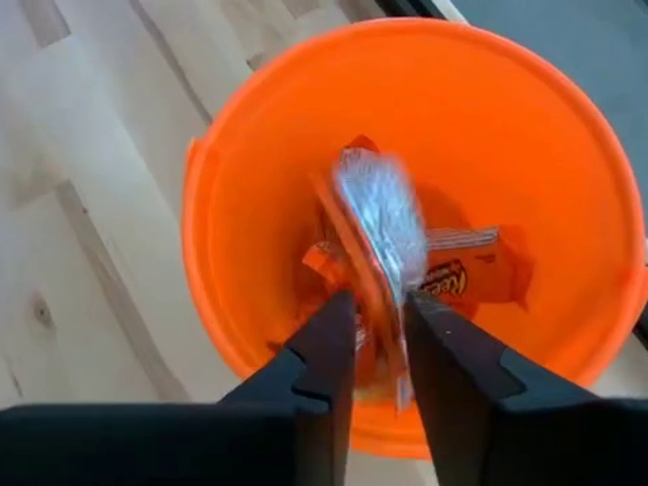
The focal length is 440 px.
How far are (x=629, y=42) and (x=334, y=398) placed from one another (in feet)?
4.859

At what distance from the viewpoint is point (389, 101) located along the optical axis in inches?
7.18

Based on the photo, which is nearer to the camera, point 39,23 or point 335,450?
point 335,450

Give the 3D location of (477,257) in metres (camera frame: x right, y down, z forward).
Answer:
(0.066, 0.006, 0.186)

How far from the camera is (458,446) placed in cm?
7.0

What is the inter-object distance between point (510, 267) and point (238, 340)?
0.378 ft

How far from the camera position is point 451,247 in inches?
7.45

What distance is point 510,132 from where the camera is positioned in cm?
17.0

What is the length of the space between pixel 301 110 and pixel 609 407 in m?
0.153

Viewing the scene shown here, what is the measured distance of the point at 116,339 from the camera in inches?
9.94

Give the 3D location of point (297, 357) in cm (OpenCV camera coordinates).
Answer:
(-0.4, 1.9, 7.2)

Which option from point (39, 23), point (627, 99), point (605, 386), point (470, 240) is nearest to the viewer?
point (470, 240)

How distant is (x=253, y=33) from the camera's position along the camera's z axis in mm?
293

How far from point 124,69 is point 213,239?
0.204m

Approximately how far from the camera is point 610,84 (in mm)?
1107

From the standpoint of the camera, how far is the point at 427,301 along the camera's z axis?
95 millimetres

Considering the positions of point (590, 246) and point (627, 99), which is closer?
point (590, 246)

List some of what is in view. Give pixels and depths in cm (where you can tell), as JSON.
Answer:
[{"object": "orange basket", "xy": [567, 176], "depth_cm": 15.6}, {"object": "orange candy", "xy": [371, 257]}]
